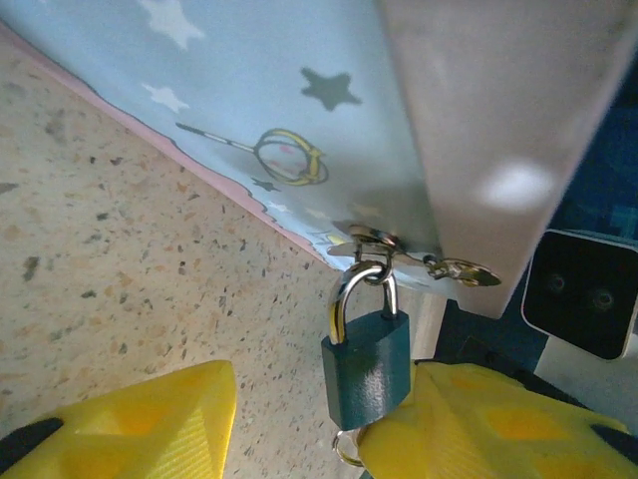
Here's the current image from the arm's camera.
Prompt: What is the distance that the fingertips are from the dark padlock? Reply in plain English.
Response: Distance is 1.1 cm.

